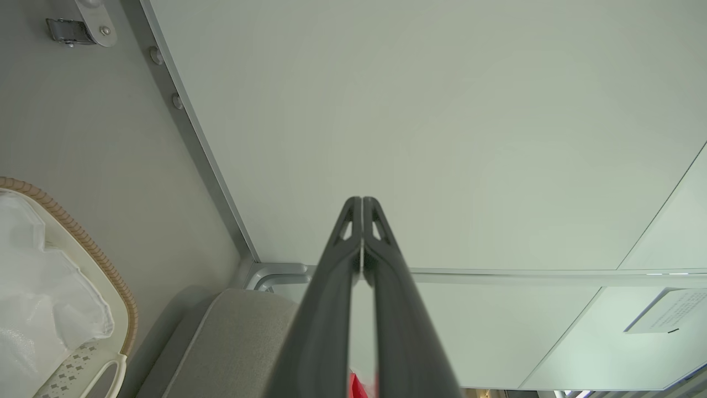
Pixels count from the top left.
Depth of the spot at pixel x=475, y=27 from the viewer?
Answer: approx. 45.8 cm
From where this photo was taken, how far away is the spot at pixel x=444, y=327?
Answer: approx. 106.2 cm
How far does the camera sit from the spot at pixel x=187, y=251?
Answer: approx. 68.5 cm
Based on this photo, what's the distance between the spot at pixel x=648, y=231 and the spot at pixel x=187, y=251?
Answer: approx. 123.8 cm
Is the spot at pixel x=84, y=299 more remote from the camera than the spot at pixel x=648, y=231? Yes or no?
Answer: no
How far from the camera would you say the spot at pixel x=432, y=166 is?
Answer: approx. 63.5 cm
